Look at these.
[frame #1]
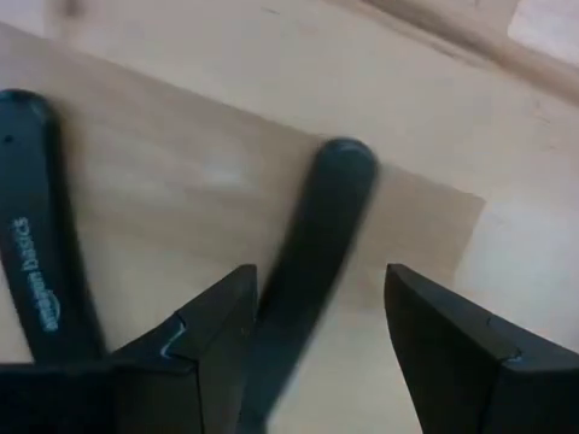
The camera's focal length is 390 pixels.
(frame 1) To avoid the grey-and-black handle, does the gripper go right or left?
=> Right
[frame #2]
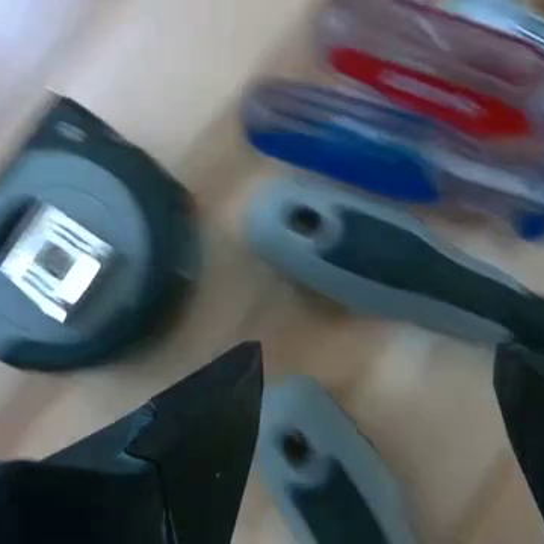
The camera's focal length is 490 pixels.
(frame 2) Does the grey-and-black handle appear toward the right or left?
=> Right
